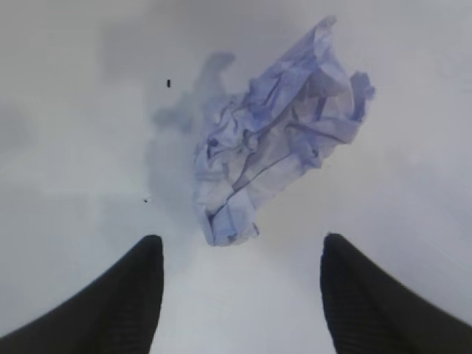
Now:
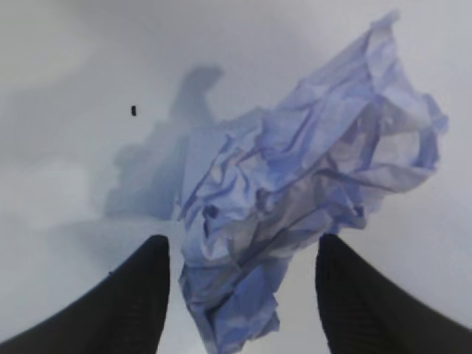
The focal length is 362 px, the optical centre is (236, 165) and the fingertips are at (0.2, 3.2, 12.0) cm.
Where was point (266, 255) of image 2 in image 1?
[251, 184]
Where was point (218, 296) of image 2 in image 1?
[216, 205]
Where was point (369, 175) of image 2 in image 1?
[319, 125]
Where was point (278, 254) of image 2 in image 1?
[261, 188]
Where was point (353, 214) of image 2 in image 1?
[312, 155]
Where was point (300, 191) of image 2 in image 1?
[275, 137]
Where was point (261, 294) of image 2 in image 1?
[245, 208]
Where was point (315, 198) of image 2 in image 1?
[288, 146]
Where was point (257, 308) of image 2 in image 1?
[241, 217]
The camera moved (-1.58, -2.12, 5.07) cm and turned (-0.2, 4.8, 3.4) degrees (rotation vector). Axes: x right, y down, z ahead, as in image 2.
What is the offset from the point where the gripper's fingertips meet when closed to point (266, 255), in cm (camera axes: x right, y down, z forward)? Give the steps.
In image 1: (251, 184)
Lens distortion: small
Without the rotation = (251, 184) rotated by (0.2, -4.8, -3.4) degrees = (222, 183)
Disparity in y = 183 - 255 = -72 px
Pixels from centre = 183 - 165 = 18 px
Depth = (focal length · move down - pixels from centre · move ahead) / disparity = (362 · (-2.12) - 18 · 5.07) / (-72) = (-767.44 - 91.26) / (-72) = -858.7 / (-72) = 11.9 cm
Right of the camera = (x - centre x) · depth / focal length = (266 - 236) · 11.9 / 362 = 1.0 cm
Down from the camera = (y - centre y) · depth / focal length = (255 - 165) · 11.9 / 362 = 3.0 cm
Offset = (right, down, depth) - fingertips = (1.0, 3.0, 11.9) - (0.2, 3.2, 12.0) = (0.8, -0.2, -0.1) cm
Would the fingertips close on that exact spot? yes
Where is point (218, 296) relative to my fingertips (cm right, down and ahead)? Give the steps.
In image 1: (216, 205)
Lens distortion: small
Without the rotation = (216, 205) rotated by (0.2, -4.8, -3.4) degrees = (188, 206)
Disparity in y = 206 - 296 = -90 px
Pixels from centre = 206 - 165 = 41 px
Depth = (focal length · move down - pixels from centre · move ahead) / disparity = (362 · (-2.12) - 41 · 5.07) / (-90) = (-767.44 - 207.87) / (-90) = -975.31 / (-90) = 10.8 cm
Right of the camera = (x - centre x) · depth / focal length = (218 - 236) · 10.8 / 362 = -0.5 cm
Down from the camera = (y - centre y) · depth / focal length = (296 - 165) · 10.8 / 362 = 3.9 cm
Offset = (right, down, depth) - fingertips = (-0.5, 3.9, 10.8) - (0.2, 3.2, 12.0) = (-0.7, 0.7, -1.2) cm
Would the fingertips close on that exact spot? yes
